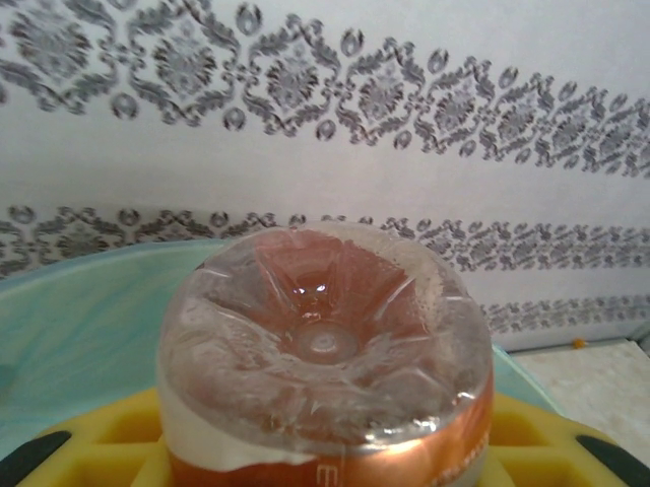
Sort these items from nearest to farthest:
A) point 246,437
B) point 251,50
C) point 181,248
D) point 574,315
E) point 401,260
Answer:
point 246,437, point 401,260, point 181,248, point 251,50, point 574,315

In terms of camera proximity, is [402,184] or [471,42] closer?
[471,42]

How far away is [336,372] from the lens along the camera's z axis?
61 mm

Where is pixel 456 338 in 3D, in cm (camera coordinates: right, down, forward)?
(2.2, 1.5, 6.4)

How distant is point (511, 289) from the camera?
0.490 meters

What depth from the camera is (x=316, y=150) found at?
0.270 meters

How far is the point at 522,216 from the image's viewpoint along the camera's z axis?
15.33 inches

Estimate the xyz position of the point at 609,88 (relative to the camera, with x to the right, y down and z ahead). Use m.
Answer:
(0.225, -0.122, 0.305)

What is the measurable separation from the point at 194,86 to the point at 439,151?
18.1 centimetres

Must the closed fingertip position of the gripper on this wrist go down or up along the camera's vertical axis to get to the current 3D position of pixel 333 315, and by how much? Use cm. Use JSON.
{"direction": "up", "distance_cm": 2.1}

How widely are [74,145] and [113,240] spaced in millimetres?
75

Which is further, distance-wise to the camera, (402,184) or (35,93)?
(402,184)

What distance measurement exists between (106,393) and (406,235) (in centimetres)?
26.2

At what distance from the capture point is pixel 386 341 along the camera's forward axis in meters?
0.066

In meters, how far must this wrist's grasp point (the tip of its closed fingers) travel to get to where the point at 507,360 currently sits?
0.110

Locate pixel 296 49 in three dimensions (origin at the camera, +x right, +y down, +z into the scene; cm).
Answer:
(-1.2, -10.9, 22.0)

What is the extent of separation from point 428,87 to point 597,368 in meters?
0.596

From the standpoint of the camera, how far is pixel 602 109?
0.317m

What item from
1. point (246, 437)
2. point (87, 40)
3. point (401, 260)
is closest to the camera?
point (246, 437)

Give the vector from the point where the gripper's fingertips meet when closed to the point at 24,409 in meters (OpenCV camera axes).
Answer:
(-0.118, 0.031, 0.064)

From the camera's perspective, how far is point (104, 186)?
244 mm

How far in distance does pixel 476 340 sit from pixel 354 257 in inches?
1.16

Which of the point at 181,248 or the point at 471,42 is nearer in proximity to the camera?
the point at 181,248

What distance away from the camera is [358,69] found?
0.238 metres

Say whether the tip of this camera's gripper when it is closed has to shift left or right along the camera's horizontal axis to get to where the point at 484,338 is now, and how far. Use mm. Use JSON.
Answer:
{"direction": "right", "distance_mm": 27}

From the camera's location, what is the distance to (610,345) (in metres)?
0.675

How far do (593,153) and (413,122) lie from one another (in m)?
0.195
